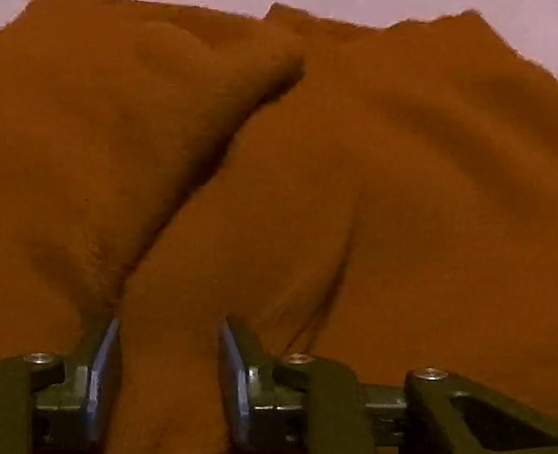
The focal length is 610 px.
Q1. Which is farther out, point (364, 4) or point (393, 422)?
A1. point (364, 4)

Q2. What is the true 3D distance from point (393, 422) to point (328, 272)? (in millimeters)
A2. 69

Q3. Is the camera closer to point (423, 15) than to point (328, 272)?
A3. no

